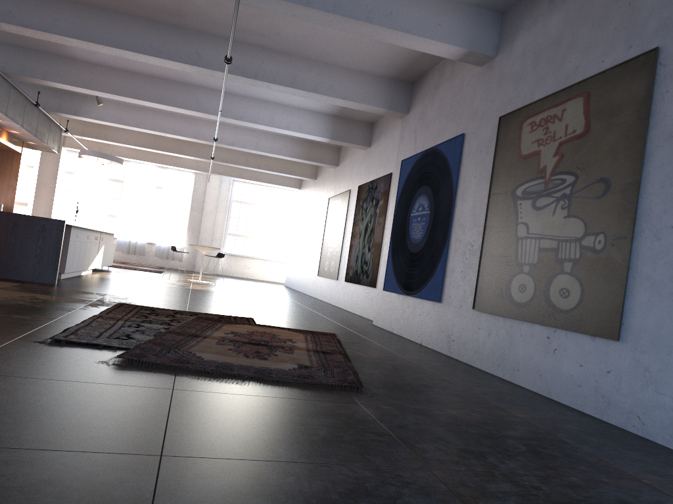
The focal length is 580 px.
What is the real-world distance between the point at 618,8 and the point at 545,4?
4.08 feet

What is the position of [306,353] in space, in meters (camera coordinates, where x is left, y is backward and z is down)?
(0.48, -5.09, 0.78)

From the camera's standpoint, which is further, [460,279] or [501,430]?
[460,279]

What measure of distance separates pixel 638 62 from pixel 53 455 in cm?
444

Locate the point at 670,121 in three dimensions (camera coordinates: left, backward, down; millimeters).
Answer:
(-2098, -3956, -973)

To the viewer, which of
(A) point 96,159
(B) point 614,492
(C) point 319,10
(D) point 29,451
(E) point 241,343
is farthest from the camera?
(A) point 96,159

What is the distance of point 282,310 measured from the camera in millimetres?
9872

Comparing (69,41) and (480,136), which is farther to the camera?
(69,41)

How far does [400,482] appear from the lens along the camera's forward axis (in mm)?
2288

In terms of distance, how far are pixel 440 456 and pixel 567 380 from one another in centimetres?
227

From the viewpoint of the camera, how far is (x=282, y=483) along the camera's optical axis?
2.10m

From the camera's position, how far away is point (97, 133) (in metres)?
16.2

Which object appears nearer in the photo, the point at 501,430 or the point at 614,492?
the point at 614,492

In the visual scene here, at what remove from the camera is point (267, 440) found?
258 centimetres

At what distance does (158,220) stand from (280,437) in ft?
68.5

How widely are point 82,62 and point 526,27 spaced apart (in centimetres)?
839

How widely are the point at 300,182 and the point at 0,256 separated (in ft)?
42.2

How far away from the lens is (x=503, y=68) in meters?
6.44

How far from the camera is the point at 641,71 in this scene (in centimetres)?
427

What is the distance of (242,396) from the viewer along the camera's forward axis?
10.9 feet

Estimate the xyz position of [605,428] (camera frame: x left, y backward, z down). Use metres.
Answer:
(-1.64, -3.90, 1.10)

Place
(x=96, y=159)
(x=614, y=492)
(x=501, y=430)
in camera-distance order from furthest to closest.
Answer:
(x=96, y=159), (x=501, y=430), (x=614, y=492)

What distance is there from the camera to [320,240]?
52.2ft
